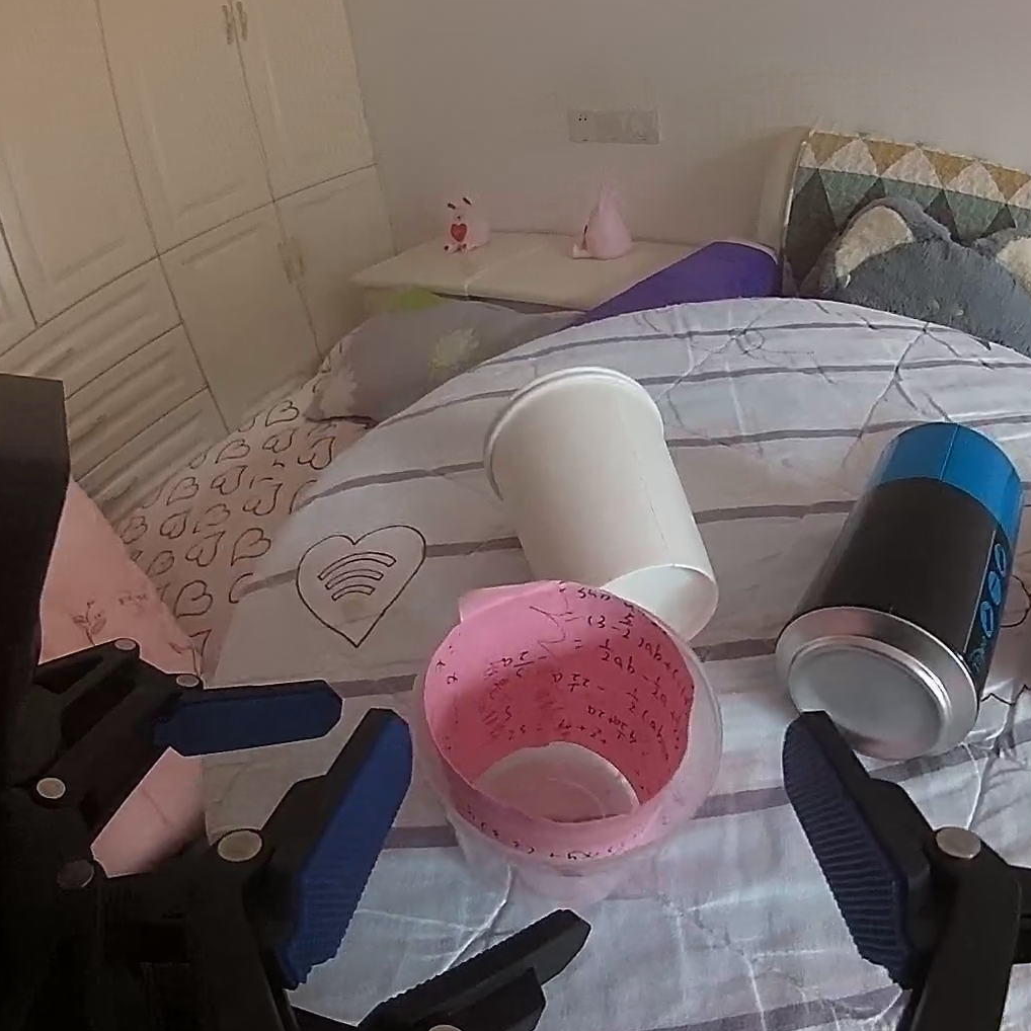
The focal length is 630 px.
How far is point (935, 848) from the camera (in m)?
0.071
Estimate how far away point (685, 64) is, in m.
1.007
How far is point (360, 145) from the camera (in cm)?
161.0
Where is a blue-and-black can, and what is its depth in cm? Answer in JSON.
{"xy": [889, 636], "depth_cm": 14.9}
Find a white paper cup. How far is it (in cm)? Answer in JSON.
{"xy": [580, 463], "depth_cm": 20.9}
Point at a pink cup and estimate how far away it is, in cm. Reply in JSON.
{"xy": [574, 741], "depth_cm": 17.4}
